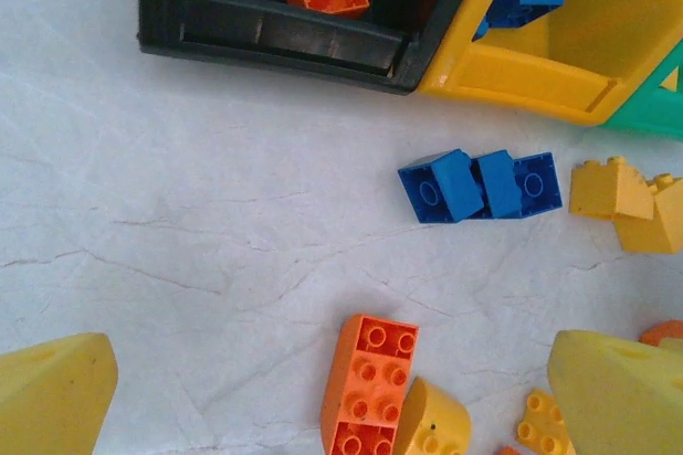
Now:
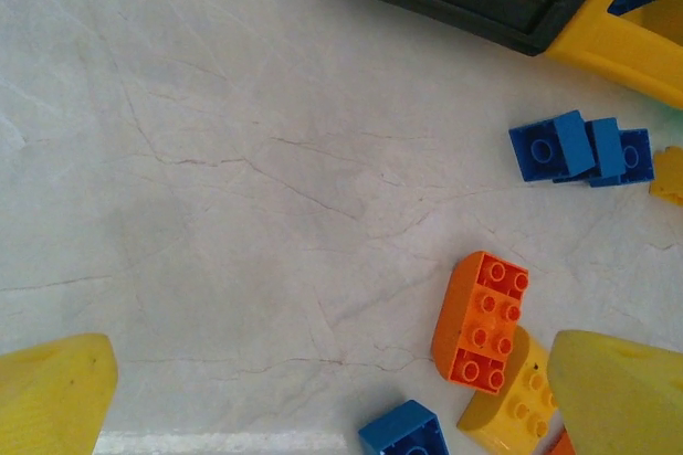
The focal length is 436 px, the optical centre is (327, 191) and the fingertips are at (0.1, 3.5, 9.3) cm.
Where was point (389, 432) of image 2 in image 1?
out of view
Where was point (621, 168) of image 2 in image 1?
[518, 203]
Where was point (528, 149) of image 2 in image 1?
[418, 191]
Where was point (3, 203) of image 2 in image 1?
out of view
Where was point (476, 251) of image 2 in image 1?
[358, 312]
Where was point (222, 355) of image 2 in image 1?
out of view
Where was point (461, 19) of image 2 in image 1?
[310, 71]
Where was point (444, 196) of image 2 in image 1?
[325, 253]
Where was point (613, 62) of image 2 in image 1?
[496, 92]
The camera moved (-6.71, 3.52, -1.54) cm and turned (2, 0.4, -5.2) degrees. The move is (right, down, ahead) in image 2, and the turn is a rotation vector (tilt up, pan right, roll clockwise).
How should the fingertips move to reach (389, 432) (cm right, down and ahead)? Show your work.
Match in image 1: out of view, so can't triangulate
Estimated depth ≈ 18.7 cm
Right of the camera ≈ 2.7 cm
Down from the camera ≈ 10.5 cm
From the fingertips = (right, down, depth) − fingertips = (2.7, 10.5, 18.7) − (0.1, 3.5, 9.3) = (2.6, 7.0, 9.4) cm
Would the fingertips close on that exact spot? no
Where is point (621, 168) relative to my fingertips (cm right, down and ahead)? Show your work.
Match in image 1: (518, 203)
Lens distortion: small
Corrected for the turn = (518, 203) rotated by (-2, -0.4, 5.2) degrees = (512, 235)
Shift in x = 512 − 621 = -109 px
Pixels from centre = 512 − 327 = 185 px
Depth = (focal length × move right − pixels from centre × move ahead) / shift = (436 × (-6.71) − 185 × (-1.54)) / (-109) = (-2925.56 − (-284.9)) / (-109) = -2640.66 / (-109) = 24.2 cm
Right of the camera ≈ 16.6 cm
Down from the camera ≈ -1.3 cm
From the fingertips = (right, down, depth) − fingertips = (16.6, -1.3, 24.2) − (0.1, 3.5, 9.3) = (16.5, -4.8, 14.9) cm
Would the fingertips close on that exact spot? no
